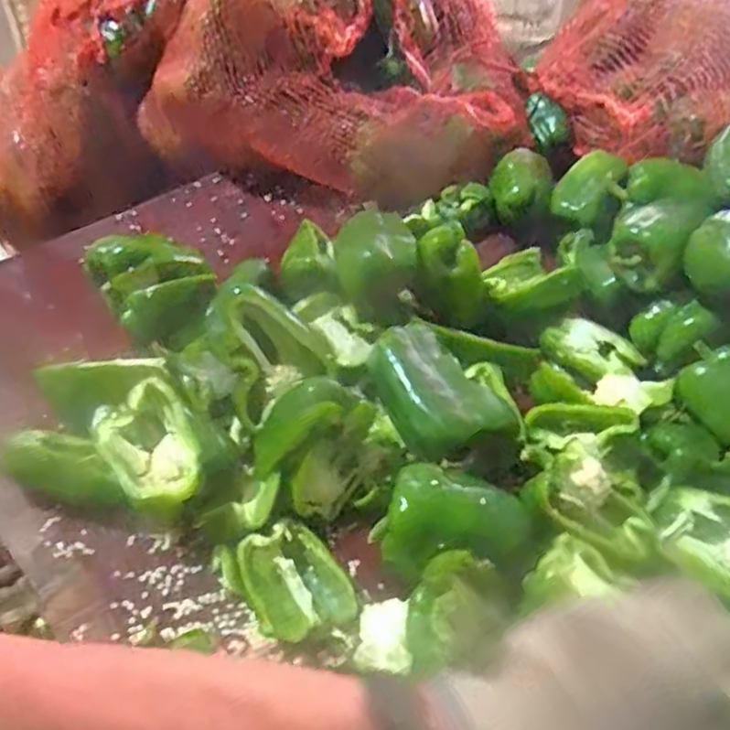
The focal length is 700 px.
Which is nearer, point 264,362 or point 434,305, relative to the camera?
point 264,362

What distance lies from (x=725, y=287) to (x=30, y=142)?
758 mm

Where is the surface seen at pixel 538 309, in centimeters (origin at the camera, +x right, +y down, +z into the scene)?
(16.2, -5.2, 65.2)

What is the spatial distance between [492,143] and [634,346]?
0.288 m

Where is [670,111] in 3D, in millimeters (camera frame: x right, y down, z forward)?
(302, -250, 688)

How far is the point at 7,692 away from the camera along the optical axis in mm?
241

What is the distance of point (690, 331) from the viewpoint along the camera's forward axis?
597mm

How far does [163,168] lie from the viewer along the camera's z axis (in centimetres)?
87.4

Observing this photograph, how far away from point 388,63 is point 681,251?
43.7 cm

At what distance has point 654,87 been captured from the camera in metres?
0.707

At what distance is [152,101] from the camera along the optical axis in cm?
80.5

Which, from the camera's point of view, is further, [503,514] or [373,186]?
[373,186]

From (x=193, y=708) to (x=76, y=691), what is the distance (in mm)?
44

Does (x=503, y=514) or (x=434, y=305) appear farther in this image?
(x=434, y=305)

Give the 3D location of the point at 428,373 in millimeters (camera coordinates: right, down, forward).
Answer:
(48, 7, 525)

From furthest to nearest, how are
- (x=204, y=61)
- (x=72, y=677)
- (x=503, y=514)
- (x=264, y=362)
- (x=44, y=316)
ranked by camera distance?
(x=204, y=61)
(x=44, y=316)
(x=264, y=362)
(x=503, y=514)
(x=72, y=677)

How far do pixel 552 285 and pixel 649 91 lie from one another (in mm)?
252

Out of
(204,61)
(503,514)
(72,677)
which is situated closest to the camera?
(72,677)

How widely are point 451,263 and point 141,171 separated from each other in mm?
476

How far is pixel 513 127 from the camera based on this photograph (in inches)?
30.49

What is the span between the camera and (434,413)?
492 mm

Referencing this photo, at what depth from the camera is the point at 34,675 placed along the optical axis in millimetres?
250

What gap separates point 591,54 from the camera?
827 millimetres
